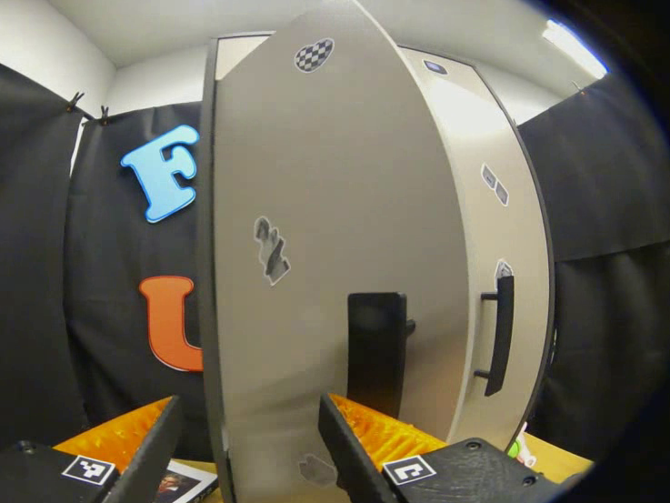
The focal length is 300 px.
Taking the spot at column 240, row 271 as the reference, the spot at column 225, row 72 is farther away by 3.1in.
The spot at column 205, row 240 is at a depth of 11.3in.
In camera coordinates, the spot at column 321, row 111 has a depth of 8.1in.
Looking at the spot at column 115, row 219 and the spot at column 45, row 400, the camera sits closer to the spot at column 45, row 400.
